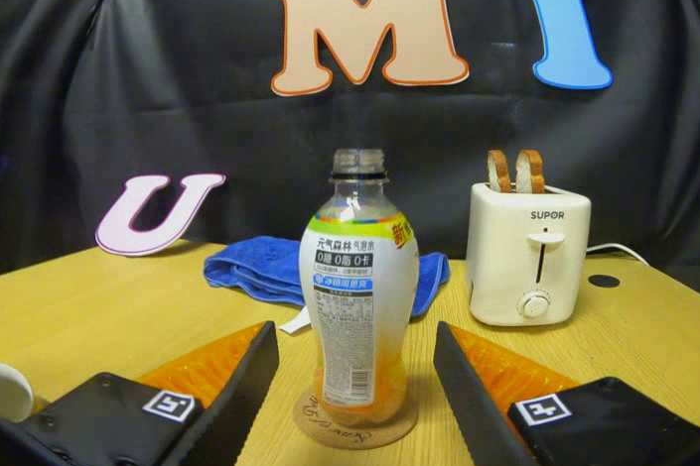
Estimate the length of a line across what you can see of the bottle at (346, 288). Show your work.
True size: about 5.6 cm
Endpoints: (302, 288), (415, 288)
Size in pixels = 415 - 302 = 113 px
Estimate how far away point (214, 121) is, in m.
0.634
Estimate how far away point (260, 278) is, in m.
0.432
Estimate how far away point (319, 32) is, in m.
0.550
